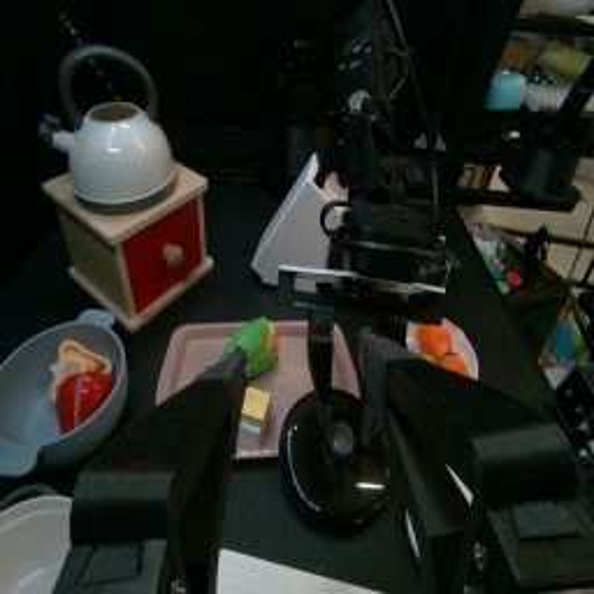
In this image, the depth of the white kettle @ (110, 154) is roughly 15.7 inches.
Comparing how far the red drawer @ (145, 249) and point (196, 59) are from the camera, the nearer is the red drawer @ (145, 249).
Weighing point (128, 112) against point (300, 574) for camera distance, the nearer is point (300, 574).
Taking point (527, 467) as the reference, point (191, 339) is farther away by 14.7 inches.
The camera is separated from the pink tray @ (198, 356) by 17.1 inches.
The range from the camera to point (124, 267) is 16.5 inches.
The distance from the camera to point (251, 309) is 19.4 inches.
